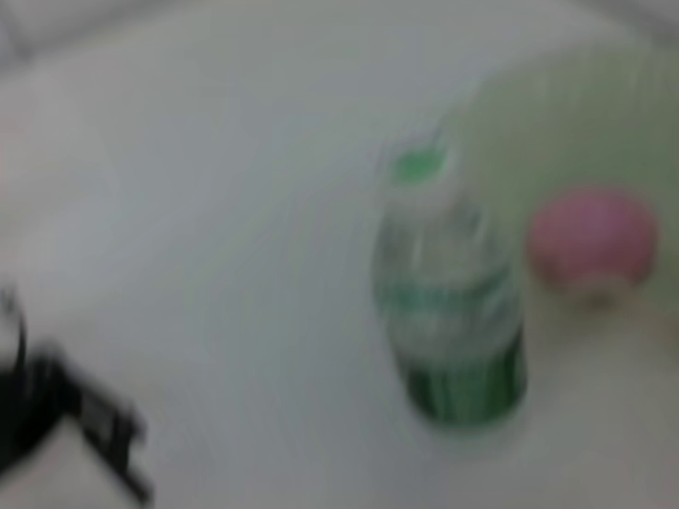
Prompt: Which has the larger depth value, point [103, 276] or the bottle seen at [449, 310]?
Response: point [103, 276]

Prompt: So how far is point [456, 382] from the bottle seen at [449, 310]?
Response: 3.5 centimetres

Prompt: For this image, determine the depth of point [357, 183].
Response: 58.3 centimetres

Prompt: I'd like the distance from the camera to point [497, 312].
Response: 32.6 centimetres

Prompt: How far back from the lens is point [575, 265]?
Response: 41.8 centimetres

Prompt: Point [73, 505] and point [461, 80]: which is further from the camera?
Response: point [461, 80]

Prompt: Straight-line distance, point [575, 265] to point [357, 183]?
Response: 20.4 centimetres

